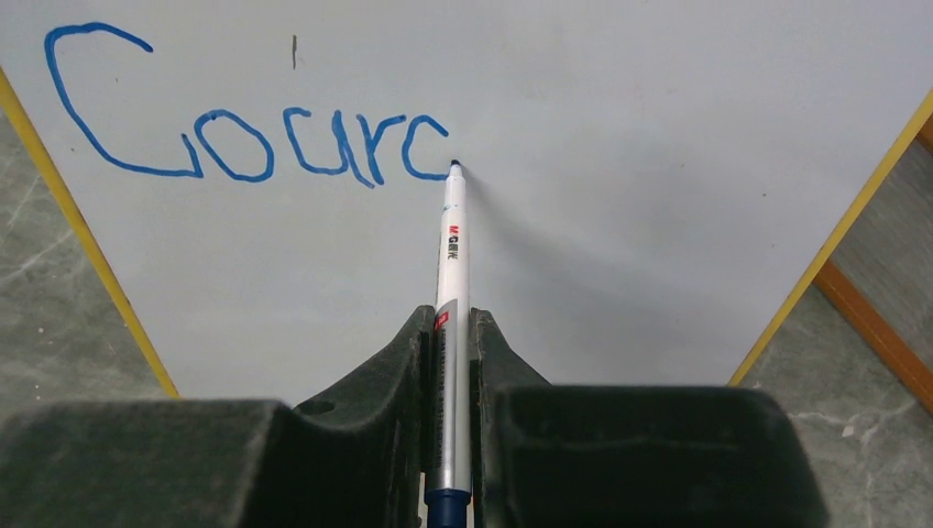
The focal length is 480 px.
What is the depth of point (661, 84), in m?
0.18
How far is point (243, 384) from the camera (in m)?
0.28
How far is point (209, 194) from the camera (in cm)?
19.7
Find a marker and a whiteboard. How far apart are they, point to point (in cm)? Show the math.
Marker: pixel (448, 486), depth ~ 9.7 cm
Whiteboard: pixel (669, 131), depth ~ 19.0 cm
Gap in the image plane ~ 12.8 cm
Depth gap = 19.0 - 9.7 = 9.3 cm
Straight-line distance = sqrt(gap in the image plane**2 + depth gap**2) = sqrt(12.8**2 + 9.3**2) = 15.8 cm
